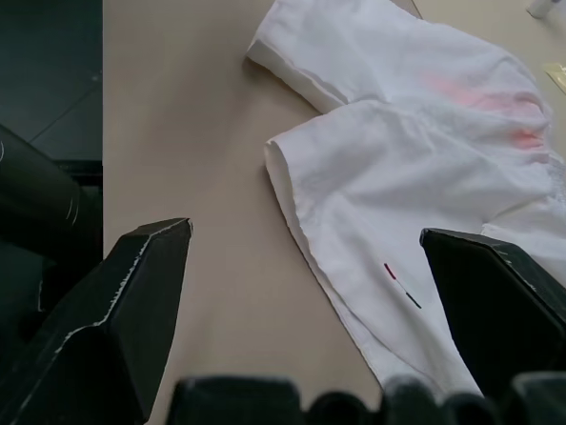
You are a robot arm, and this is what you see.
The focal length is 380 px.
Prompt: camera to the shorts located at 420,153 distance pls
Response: 315 mm

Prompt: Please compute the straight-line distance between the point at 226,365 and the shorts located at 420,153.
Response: 228 mm

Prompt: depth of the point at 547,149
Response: 385 mm

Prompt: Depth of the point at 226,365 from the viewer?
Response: 198 mm

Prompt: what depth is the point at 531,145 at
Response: 381 mm

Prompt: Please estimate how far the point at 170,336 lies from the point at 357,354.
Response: 174 mm

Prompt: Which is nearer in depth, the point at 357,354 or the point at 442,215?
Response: the point at 357,354

